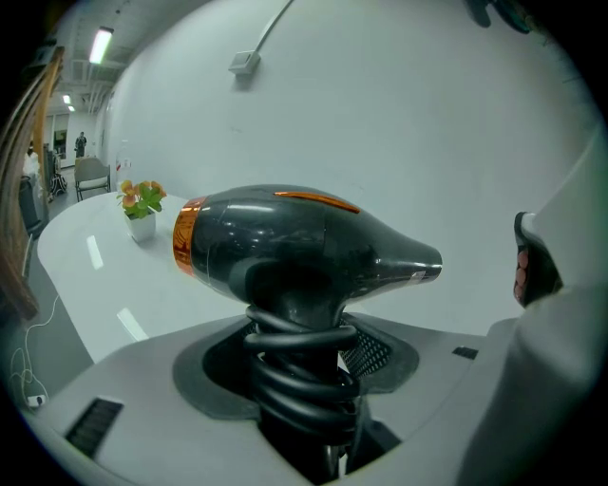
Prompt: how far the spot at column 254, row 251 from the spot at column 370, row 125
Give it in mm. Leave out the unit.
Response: 437

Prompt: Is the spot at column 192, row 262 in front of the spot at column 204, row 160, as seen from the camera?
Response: yes

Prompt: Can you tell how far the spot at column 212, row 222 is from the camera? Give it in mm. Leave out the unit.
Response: 75

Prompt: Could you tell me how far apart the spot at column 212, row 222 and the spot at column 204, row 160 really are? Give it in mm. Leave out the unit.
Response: 608

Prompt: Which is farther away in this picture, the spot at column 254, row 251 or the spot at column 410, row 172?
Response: spot at column 410, row 172

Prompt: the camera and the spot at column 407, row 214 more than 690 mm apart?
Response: no

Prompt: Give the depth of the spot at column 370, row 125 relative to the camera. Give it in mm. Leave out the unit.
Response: 297

